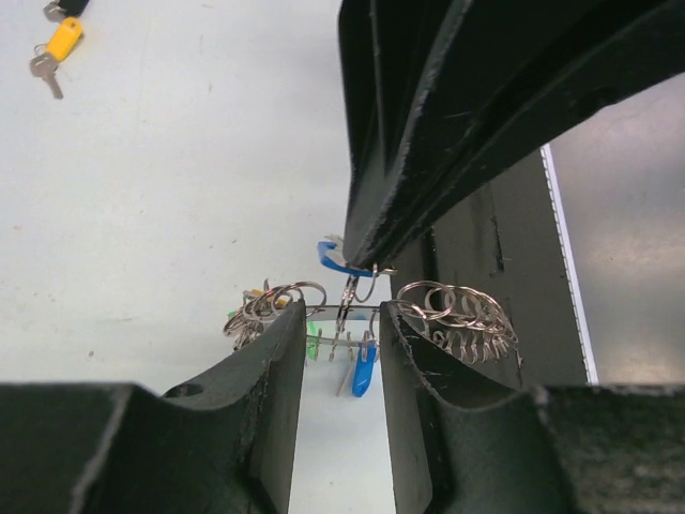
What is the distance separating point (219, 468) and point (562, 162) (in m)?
0.435

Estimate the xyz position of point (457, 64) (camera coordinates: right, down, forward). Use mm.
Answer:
(20, -35, 74)

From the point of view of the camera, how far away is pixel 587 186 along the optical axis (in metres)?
0.400

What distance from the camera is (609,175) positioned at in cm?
40.5

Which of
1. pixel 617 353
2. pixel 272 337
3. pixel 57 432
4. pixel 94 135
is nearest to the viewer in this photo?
pixel 57 432

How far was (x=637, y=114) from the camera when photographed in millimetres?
428

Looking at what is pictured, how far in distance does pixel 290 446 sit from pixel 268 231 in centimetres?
27.8

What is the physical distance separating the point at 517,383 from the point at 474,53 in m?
0.326

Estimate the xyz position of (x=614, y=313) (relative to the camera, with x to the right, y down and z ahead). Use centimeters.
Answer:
(23.7, 4.7, 36.5)

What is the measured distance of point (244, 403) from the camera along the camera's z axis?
6.5 cm

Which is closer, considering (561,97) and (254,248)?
(561,97)

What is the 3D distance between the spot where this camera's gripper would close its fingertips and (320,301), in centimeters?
21.2

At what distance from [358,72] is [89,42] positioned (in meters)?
0.438

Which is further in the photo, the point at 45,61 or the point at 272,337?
the point at 45,61

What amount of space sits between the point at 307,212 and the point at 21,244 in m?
0.250

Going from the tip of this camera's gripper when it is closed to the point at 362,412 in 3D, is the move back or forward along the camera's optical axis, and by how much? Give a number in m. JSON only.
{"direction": "forward", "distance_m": 0.186}

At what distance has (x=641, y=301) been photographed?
370mm

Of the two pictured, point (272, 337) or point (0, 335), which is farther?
point (0, 335)

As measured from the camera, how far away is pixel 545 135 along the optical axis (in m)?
0.088

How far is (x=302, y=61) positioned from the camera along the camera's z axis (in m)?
0.428

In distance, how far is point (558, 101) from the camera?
7.9 centimetres

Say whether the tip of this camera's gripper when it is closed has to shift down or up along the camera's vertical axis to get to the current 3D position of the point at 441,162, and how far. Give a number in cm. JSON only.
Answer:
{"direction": "up", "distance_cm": 4.0}

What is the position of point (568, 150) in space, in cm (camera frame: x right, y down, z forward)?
(22.0, -10.9, 41.1)

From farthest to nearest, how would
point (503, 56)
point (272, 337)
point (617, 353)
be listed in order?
point (617, 353) → point (272, 337) → point (503, 56)

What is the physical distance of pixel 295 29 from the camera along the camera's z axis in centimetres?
43.9

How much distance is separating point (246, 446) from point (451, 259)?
0.328m

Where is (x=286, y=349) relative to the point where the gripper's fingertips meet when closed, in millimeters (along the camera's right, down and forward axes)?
(-13, 4, -49)
